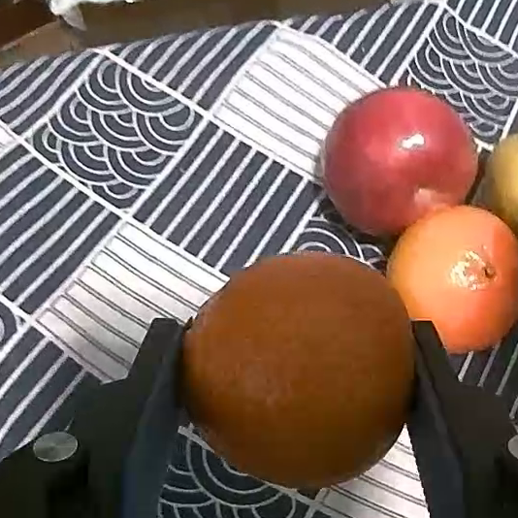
(1) If a marble started at the apple and rolled straight toward the right edge of the photo, would it cross the photo's centre line? Answer in JSON.
Solution: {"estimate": "no"}
(2) If you traced a finger across the picture starting from its right side, would it hit the apple after the dark orange at <297, 368>? Answer in JSON.
Solution: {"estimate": "no"}
(3) Suppose you skip the apple except when it is nearer the camera than the dark orange at <297, 368>. Do you skip the apple? Answer in JSON.
Solution: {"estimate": "yes"}
(4) Using the usual image convention with the origin at the top-left corner, which has a smaller row index: the apple or the dark orange at <297, 368>? Answer in JSON.
Solution: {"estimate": "the apple"}
(5) Treating the picture as a map oriented with south at the top, which is further south: the dark orange at <297, 368> or the apple? Answer in JSON.
Solution: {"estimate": "the apple"}
(6) In a depth visualization where nearer surfaces are drawn brighter, which would appear brighter, the apple or the dark orange at <297, 368>? Answer in JSON.
Solution: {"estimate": "the dark orange"}
